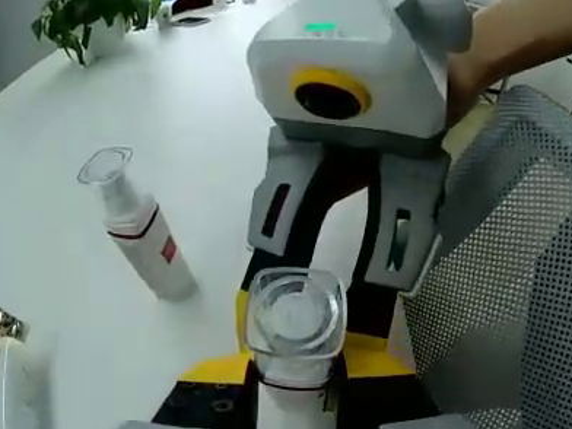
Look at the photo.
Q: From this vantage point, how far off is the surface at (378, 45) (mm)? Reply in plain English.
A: In camera coordinates, the surface at (378, 45) has a depth of 74 mm.
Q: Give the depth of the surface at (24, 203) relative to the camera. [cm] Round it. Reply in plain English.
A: The surface at (24, 203) appears at a camera distance of 30 cm.
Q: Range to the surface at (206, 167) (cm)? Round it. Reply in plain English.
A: The estimated depth of the surface at (206, 167) from the camera is 32 cm.
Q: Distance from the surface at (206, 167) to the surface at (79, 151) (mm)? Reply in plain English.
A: The distance from the surface at (79, 151) to the surface at (206, 167) is 219 mm.
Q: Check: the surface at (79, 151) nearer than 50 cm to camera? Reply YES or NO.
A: YES
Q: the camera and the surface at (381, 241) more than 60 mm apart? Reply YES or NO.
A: YES
